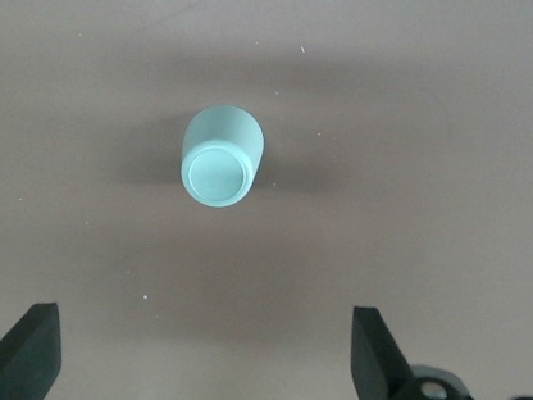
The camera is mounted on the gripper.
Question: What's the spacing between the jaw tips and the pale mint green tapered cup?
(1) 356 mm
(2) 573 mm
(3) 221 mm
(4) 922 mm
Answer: (3)

